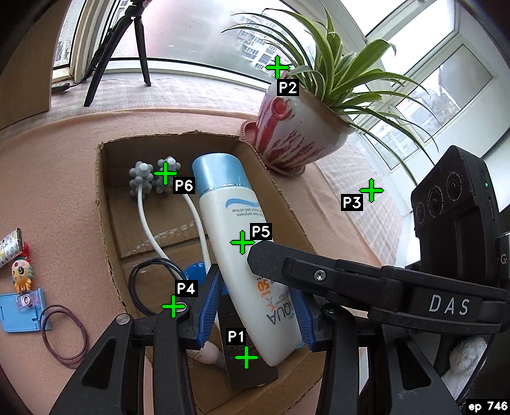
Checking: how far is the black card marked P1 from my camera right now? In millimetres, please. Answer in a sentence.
I'd estimate 130 mm.
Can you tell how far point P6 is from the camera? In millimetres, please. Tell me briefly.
164 mm or so.
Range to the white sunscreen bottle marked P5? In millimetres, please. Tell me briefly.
Close to 108 mm.
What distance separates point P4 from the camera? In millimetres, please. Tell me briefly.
Roughly 75 mm.
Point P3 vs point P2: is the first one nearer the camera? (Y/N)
N.
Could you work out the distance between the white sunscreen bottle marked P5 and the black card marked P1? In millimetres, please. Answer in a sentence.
They're about 103 mm apart.
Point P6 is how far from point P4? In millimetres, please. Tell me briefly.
129 mm
